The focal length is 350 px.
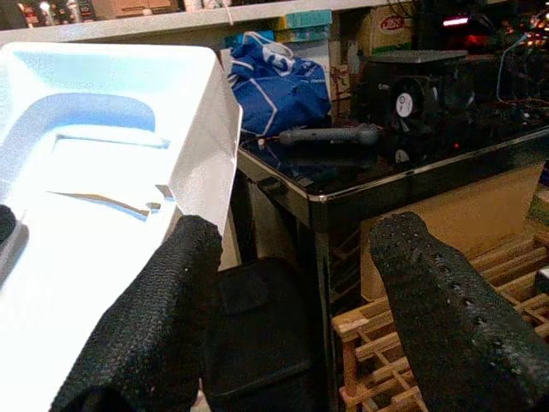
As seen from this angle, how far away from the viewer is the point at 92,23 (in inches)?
29.55

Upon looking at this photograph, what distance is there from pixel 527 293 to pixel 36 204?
2.303 ft

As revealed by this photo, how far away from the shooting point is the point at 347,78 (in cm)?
107.0

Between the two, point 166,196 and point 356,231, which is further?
point 356,231

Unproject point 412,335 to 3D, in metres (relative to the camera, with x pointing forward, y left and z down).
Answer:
(0.081, -0.032, 0.031)

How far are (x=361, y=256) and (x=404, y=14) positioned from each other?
789mm

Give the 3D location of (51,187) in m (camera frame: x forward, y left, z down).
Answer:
(0.170, 0.109, -0.007)

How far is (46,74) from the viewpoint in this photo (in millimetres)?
163

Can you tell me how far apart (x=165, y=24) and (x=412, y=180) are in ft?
2.14

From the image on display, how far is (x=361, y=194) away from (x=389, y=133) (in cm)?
25.6

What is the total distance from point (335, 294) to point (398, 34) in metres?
0.82

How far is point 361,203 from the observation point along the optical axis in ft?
1.72

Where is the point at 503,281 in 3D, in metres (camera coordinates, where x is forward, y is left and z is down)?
(0.616, -0.409, 0.140)

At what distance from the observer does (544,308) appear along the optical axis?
54.5 cm

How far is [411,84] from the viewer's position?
2.164 feet

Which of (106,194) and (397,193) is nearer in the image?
(106,194)

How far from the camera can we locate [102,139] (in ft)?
0.58

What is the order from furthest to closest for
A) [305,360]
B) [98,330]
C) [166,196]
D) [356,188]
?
[305,360]
[356,188]
[166,196]
[98,330]

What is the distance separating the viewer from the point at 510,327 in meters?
0.06

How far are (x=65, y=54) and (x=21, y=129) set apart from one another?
0.04 m

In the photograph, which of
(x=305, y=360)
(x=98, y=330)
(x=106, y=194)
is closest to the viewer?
(x=98, y=330)

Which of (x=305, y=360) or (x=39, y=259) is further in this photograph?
(x=305, y=360)

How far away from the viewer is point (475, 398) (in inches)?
2.36
